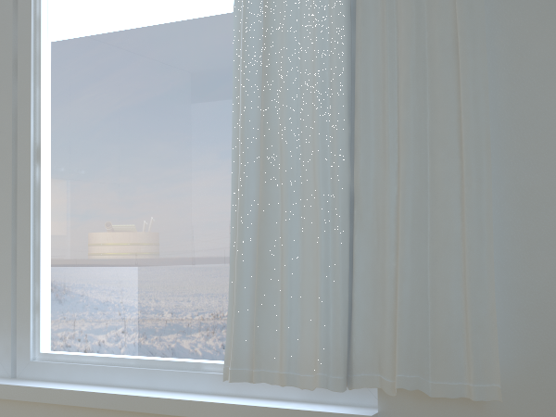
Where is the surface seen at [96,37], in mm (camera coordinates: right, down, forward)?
(-616, -581, 2792)

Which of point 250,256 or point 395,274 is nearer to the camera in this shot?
point 395,274

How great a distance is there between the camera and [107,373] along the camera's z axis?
2.67m

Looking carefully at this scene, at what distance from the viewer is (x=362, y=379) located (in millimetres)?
2111

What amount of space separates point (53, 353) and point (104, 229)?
0.47 m

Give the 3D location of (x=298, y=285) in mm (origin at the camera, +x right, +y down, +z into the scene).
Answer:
(56, 207, 2189)

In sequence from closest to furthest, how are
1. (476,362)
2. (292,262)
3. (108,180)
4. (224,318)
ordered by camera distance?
(476,362)
(292,262)
(224,318)
(108,180)

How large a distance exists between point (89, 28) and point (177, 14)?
36 centimetres

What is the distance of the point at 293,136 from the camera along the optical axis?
2.22 m

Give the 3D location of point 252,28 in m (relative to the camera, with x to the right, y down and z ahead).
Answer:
(-0.07, -0.51, 2.34)

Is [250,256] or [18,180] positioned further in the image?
[18,180]

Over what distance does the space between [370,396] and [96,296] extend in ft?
3.32

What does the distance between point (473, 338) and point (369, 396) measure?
406 millimetres

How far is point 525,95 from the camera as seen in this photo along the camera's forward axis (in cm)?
205

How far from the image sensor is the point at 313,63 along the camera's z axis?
2198mm

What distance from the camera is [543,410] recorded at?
78.6 inches

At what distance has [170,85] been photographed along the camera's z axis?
2645 millimetres

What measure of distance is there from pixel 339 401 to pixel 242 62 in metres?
1.00

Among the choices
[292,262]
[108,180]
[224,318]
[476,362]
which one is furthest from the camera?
[108,180]

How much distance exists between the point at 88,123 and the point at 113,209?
315 mm

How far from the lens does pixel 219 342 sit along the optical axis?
252 cm

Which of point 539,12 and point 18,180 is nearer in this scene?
point 539,12

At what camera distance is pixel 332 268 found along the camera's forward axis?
84.2 inches
